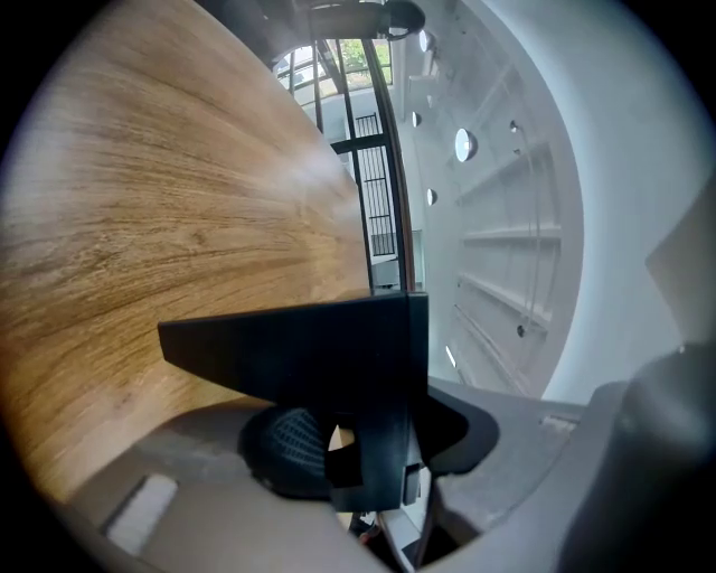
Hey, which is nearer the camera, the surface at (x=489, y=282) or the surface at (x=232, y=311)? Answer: The surface at (x=232, y=311).
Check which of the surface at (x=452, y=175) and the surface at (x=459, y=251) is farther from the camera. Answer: The surface at (x=459, y=251).
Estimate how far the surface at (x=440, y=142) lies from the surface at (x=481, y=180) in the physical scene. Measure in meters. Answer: 2.2 m.
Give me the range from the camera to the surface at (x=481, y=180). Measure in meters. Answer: 3.5 m.
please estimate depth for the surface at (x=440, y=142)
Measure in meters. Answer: 4.2 m.
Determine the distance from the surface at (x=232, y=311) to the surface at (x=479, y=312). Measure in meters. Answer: 5.7 m.
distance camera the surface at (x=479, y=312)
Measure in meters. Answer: 4.4 m.
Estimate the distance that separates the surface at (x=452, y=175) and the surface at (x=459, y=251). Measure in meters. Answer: 2.6 m.
